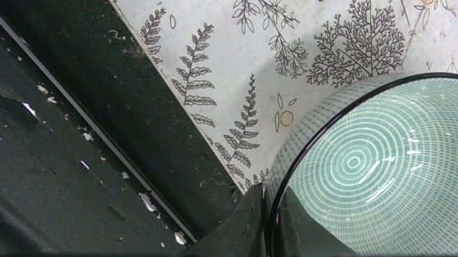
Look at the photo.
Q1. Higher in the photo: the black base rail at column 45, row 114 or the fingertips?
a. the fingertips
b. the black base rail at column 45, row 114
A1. b

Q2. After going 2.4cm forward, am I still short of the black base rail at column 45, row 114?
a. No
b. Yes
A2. a

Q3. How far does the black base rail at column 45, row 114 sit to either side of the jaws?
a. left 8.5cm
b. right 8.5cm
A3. a

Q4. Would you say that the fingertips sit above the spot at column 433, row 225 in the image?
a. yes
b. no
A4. a

